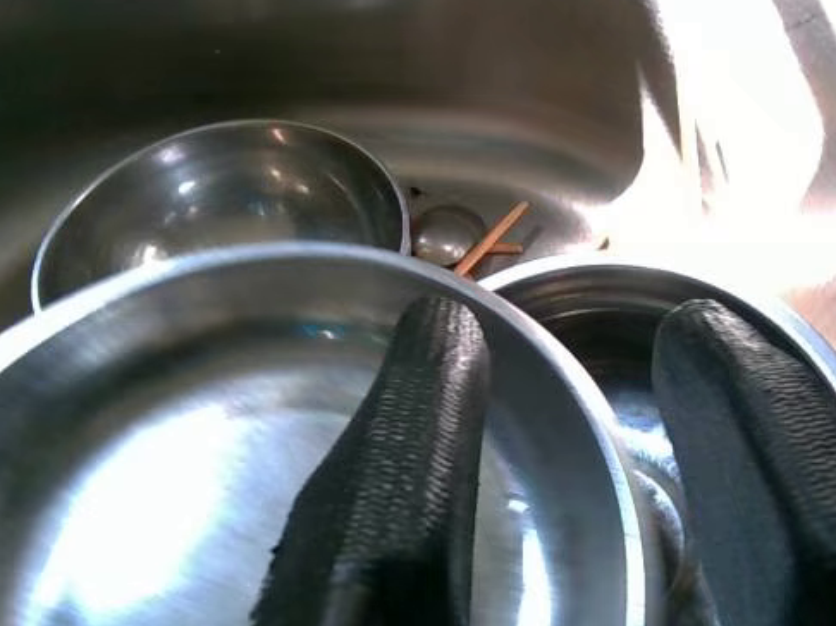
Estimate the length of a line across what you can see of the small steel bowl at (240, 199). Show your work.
Actual size ~ 15.0 cm
Endpoints: (50, 228), (388, 177)
Apparent size = sqrt((388 - 50)**2 + (228 - 177)**2) = 342 px
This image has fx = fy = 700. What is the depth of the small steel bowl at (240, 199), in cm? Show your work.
Distance from the camera = focal length * actual size / apparent size = 700 * 15.0 / 342 = 30.7 cm
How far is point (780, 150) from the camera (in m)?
0.277
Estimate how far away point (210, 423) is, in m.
0.204
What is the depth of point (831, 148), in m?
0.246
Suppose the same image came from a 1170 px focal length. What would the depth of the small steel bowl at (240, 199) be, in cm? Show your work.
Distance from the camera = focal length * actual size / apparent size = 1170 * 15.0 / 342 = 51.3 cm
